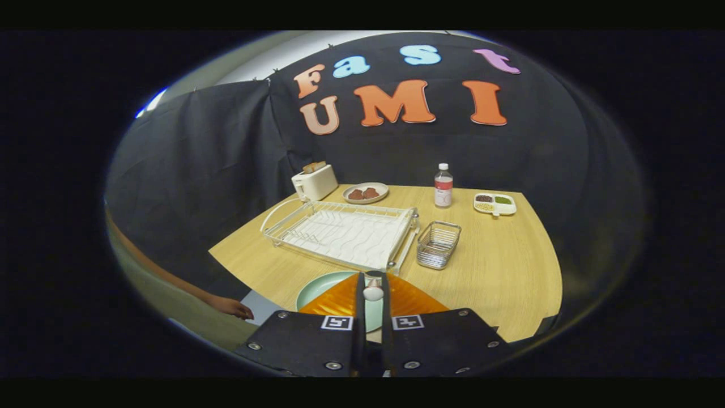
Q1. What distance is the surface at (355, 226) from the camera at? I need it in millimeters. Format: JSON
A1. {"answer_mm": 575}

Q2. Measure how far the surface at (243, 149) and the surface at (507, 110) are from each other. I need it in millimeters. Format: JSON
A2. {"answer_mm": 1374}

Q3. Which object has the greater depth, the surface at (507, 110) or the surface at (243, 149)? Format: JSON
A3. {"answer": "surface at (243, 149)"}

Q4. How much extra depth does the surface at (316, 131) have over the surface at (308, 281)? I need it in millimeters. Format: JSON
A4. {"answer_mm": 490}

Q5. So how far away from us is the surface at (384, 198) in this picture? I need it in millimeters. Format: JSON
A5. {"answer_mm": 751}

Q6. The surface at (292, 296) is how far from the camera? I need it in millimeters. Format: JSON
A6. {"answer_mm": 364}

